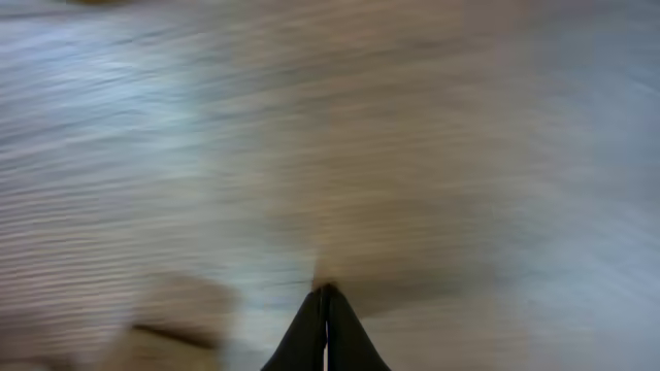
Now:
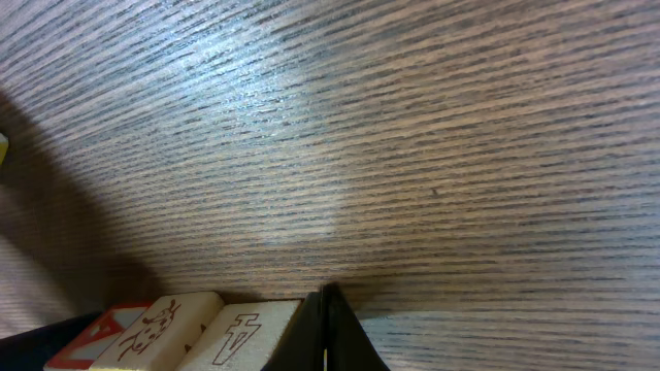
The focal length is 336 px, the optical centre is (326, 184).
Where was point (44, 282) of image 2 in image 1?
out of view
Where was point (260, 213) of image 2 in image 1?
[75, 281]
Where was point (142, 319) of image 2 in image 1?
out of view
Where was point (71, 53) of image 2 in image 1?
out of view
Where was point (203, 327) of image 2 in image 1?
out of view
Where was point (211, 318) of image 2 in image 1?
out of view
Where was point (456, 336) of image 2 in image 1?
out of view
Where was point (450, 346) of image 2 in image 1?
out of view
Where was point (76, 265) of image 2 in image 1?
out of view
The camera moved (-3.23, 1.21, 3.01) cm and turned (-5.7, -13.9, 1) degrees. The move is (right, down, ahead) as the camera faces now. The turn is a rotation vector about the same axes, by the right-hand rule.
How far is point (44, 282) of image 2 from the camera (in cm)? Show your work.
In image 1: out of view, so can't triangulate
Depth by eye ≈ 14.9 cm
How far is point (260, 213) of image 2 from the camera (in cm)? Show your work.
In image 1: (75, 281)
Lens distortion: small
Without the rotation = (75, 281) rotated by (5.7, 13.9, -1) degrees = (189, 239)
Shift in x = 189 - 260 = -71 px
Pixels from centre = 189 - 326 = -137 px
Depth = (focal length · move right - pixels from centre · move ahead) / shift = (336 · (-3.23) - (-137) · 3.01) / (-71) = (-1085.28 - (-412.37)) / (-71) = -672.91 / (-71) = 9.5 cm
